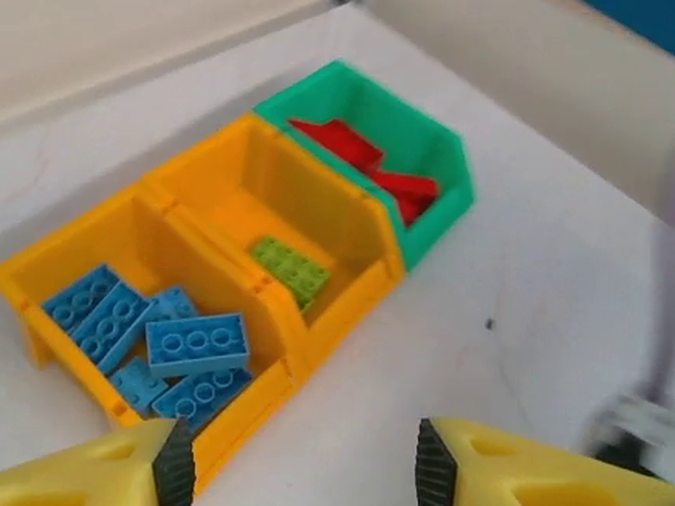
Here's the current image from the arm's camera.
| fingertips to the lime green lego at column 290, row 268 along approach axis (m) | 0.355 |
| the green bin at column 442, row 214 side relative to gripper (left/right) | right |
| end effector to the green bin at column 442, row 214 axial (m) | 0.405 |
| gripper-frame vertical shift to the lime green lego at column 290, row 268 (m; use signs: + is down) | 0.173 |
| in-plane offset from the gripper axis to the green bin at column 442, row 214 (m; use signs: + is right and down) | (0.123, 0.148) |
